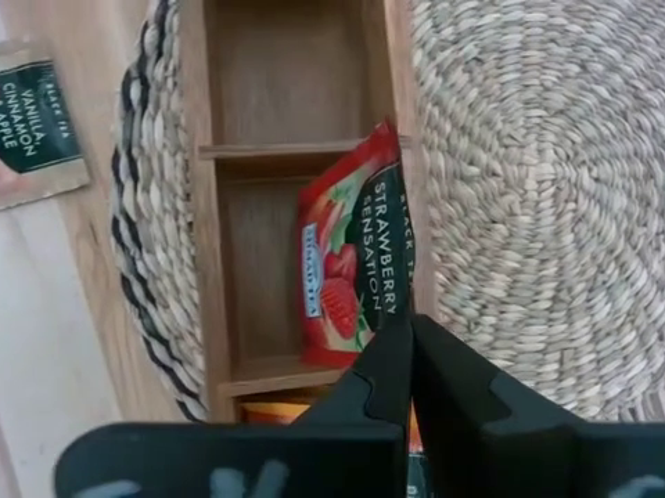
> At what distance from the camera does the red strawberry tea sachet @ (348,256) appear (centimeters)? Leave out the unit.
14.7
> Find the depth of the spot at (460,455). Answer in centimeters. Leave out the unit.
6.6
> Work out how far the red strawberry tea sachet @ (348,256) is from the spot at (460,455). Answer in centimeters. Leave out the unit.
8.8
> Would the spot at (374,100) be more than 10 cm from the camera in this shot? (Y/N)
Y.
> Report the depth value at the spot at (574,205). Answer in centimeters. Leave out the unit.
21.2
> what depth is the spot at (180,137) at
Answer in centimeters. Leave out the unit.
19.7
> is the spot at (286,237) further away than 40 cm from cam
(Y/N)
N.
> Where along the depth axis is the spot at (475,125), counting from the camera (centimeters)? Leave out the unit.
21.0
